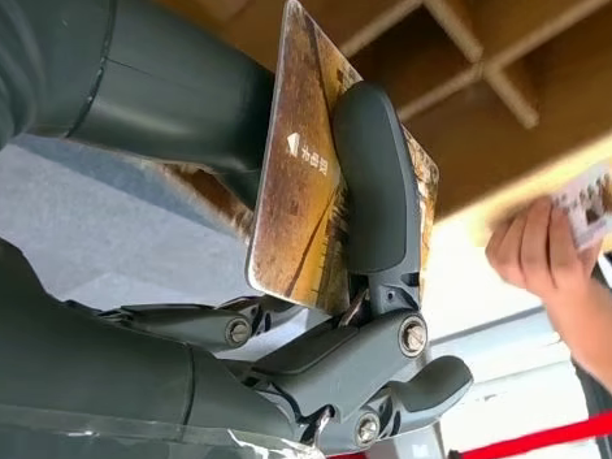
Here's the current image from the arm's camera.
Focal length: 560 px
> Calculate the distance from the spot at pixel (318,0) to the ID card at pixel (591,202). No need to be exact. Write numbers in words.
Thirty-four centimetres.
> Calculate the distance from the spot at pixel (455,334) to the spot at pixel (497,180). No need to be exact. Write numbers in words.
Three hundred sixty-eight centimetres.
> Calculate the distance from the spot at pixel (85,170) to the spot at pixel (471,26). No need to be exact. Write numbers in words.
One hundred sixty-nine centimetres.
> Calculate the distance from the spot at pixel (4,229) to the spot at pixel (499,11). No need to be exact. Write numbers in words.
Two hundred six centimetres.
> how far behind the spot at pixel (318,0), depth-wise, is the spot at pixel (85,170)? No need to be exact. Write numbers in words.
One hundred fifty-two centimetres.
